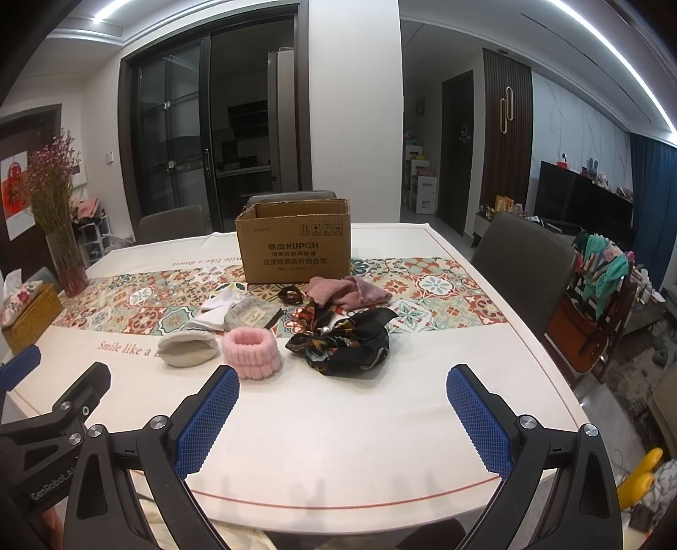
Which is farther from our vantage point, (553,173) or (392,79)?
(553,173)

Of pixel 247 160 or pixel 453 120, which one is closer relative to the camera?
pixel 453 120

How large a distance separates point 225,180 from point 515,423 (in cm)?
400.9

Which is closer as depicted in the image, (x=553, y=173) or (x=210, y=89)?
(x=210, y=89)

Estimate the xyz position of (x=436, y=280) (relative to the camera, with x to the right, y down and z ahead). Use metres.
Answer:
(0.213, -0.026, 0.570)

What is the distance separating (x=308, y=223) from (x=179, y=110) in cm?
186.3

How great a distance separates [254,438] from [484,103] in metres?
3.099

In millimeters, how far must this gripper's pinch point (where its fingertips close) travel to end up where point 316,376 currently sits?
237

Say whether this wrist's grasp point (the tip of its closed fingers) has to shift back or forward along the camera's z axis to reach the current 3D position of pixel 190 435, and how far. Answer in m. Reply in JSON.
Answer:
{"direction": "back", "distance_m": 0.065}

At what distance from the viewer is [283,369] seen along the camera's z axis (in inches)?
14.14

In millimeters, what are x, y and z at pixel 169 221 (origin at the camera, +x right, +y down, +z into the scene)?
(-747, -303, 920)

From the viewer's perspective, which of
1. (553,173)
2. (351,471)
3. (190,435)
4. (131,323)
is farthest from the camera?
(553,173)

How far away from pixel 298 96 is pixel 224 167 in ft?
8.948

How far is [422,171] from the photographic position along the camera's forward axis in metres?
3.614

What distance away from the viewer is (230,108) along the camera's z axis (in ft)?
9.368

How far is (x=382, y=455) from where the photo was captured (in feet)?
0.807

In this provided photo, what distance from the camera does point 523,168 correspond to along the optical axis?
2172 millimetres

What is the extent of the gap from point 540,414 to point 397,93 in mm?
1777

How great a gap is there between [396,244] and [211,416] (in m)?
0.732

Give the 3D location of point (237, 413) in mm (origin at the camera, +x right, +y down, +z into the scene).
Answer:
(-136, 157, 291)

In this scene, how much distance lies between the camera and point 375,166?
5.131ft

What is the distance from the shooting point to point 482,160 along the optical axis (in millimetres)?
2224

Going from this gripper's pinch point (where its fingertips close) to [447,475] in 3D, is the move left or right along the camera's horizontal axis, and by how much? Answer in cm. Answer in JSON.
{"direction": "right", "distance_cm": 11.2}

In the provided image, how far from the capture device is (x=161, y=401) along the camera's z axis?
0.289 m

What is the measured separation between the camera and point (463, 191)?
9.261ft

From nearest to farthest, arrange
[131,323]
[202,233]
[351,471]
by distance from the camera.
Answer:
[351,471], [131,323], [202,233]

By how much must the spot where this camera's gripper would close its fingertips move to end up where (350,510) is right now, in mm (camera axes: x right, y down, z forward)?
(7, 180, 62)
